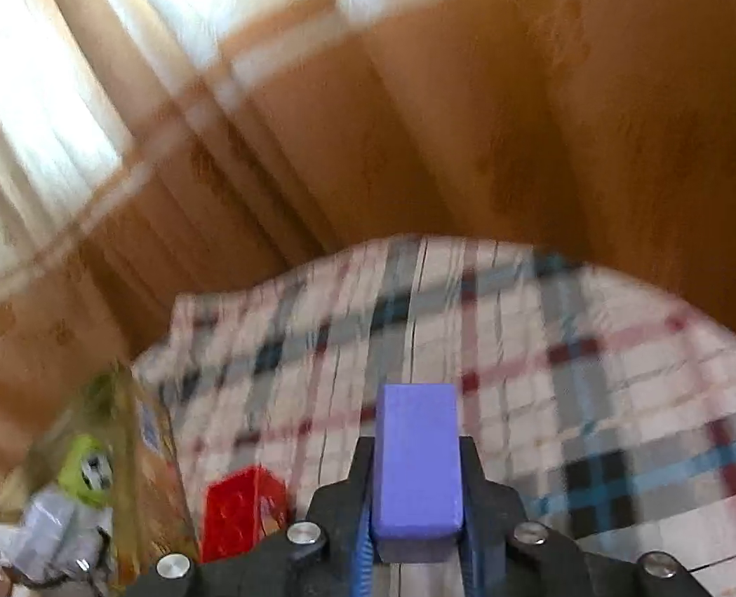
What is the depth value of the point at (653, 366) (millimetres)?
116 mm.
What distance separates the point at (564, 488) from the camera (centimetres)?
10.7 cm.
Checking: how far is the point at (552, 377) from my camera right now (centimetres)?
13.6 cm.
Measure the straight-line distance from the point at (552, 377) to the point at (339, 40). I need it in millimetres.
380 mm.
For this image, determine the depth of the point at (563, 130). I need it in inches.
11.7 in.
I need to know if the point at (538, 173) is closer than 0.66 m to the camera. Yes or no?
Yes.
